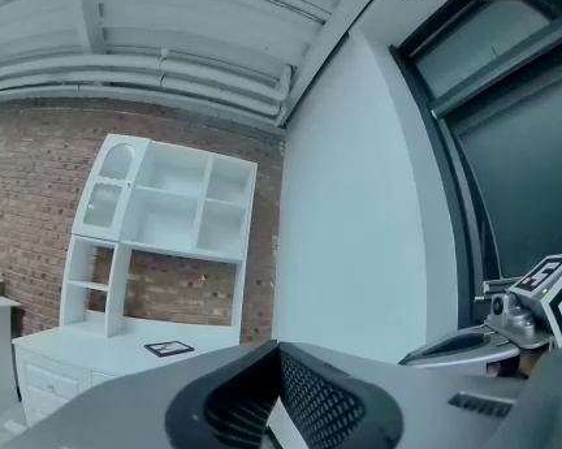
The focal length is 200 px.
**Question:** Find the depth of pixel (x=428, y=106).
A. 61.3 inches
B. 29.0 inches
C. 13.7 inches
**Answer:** B

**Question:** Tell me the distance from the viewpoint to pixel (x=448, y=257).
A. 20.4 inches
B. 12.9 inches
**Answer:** A

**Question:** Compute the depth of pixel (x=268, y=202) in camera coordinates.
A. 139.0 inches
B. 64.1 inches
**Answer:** B

